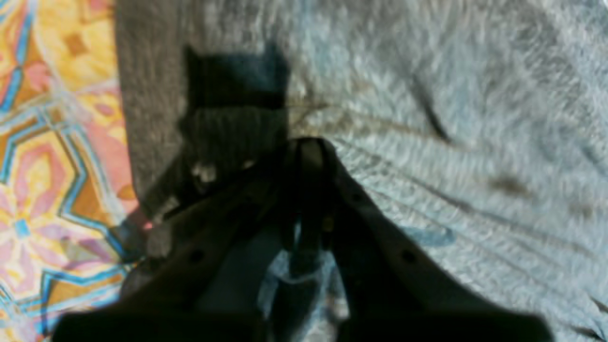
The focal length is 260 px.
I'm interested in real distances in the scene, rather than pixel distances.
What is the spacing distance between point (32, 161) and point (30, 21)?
0.06 m

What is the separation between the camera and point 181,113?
0.336ft

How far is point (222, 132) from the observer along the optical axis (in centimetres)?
10.4

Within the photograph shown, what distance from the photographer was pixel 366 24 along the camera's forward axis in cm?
10.4

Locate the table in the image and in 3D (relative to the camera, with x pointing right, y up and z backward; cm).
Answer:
[48,143], at (-10.8, 1.3, -10.5)

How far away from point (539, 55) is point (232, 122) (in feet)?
0.48

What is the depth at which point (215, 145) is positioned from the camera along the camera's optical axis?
0.343ft

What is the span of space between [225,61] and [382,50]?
6.4 cm

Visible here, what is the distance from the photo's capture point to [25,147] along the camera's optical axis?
0.344 ft

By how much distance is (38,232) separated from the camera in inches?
4.38

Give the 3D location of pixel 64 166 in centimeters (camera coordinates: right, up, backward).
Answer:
(-10.4, 0.3, -10.8)

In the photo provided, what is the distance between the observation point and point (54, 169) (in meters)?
0.11

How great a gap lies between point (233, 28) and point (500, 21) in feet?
0.38

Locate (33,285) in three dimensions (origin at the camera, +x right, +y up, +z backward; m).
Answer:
(-0.126, -0.051, -0.115)

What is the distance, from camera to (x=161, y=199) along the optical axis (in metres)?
0.11

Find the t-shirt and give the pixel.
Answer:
(451, 95)
